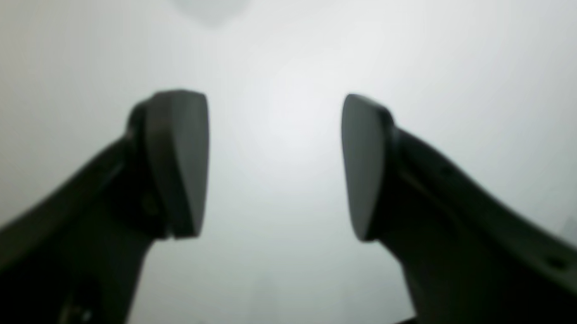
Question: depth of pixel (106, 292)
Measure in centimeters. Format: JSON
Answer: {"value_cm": 7.4}

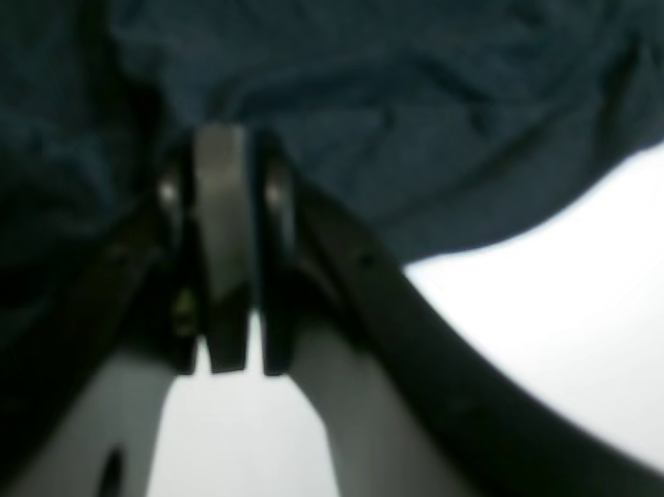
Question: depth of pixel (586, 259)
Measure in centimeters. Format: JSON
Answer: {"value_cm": 21.0}

